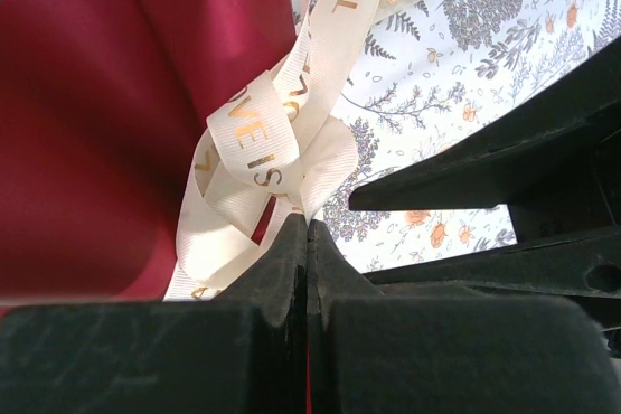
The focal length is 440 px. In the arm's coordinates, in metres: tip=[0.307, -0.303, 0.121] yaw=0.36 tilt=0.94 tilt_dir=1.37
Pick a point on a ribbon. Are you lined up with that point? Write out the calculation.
Ribbon: pixel (274, 137)
Spot straight below the gripper: (192, 187)
Gap right in the picture ≈ -0.013 m (measured parallel to the ground, though from here the point appears right of the landing spot)
Gap up in the picture ≈ 0.031 m
Picture right, in the arm's axes = (cos(yaw), sin(yaw)) = (cos(0.36), sin(0.36)) = (0.936, 0.352)
Picture up, in the arm's axes = (-sin(yaw), cos(yaw)) = (-0.352, 0.936)
Move = gap right * picture right + gap up * picture up = -0.013 * (0.936, 0.352) + 0.031 * (-0.352, 0.936) = (-0.023, 0.024) m
Target = tip + move = (0.307, -0.303) + (-0.023, 0.024) = (0.284, -0.279) m
Distance to move = sqrt((-0.023)^2 + 0.024^2) = 0.033 m
Lined up (within 0.02 m)? 0.033 >= 0.02, so no
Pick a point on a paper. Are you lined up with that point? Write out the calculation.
Paper: pixel (118, 103)
Spot straight below the gripper: (192, 187)
Gap right in the picture ≈ -0.042 m
Gap up in the picture ≈ 0.044 m
Picture right, in the arm's axes = (cos(yaw), sin(yaw)) = (cos(0.36), sin(0.36)) = (0.936, 0.352)
Picture up, in the arm's axes = (-sin(yaw), cos(yaw)) = (-0.352, 0.936)
Move = gap right * picture right + gap up * picture up = -0.042 * (0.936, 0.352) + 0.044 * (-0.352, 0.936) = (-0.055, 0.026) m
Target = tip + move = (0.307, -0.303) + (-0.055, 0.026) = (0.252, -0.277) m
Distance to move = sqrt((-0.055)^2 + 0.026^2) = 0.061 m
Lined up (within 0.02 m)? 0.061 >= 0.02, so no
